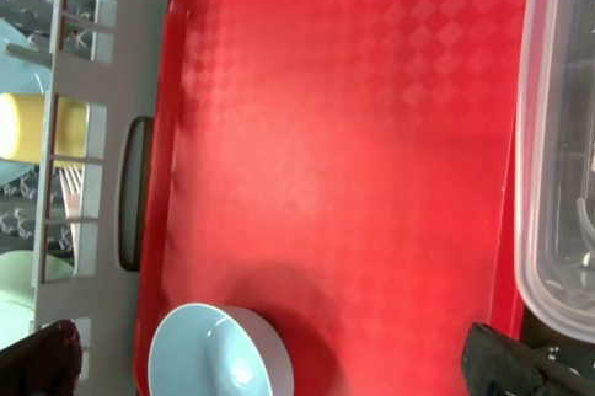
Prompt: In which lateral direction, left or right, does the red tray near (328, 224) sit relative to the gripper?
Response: right

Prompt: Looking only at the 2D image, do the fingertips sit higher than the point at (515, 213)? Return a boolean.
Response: false

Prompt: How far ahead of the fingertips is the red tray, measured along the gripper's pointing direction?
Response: ~17.4 cm

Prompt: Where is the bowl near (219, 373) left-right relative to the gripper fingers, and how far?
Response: left by 4.4 cm

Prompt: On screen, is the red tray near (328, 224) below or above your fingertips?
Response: above

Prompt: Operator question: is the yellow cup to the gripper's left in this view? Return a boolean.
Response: true

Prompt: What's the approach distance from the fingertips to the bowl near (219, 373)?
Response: ~16.4 cm

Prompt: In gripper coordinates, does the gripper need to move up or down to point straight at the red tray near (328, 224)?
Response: down

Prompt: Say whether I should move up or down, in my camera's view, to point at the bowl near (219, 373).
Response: down

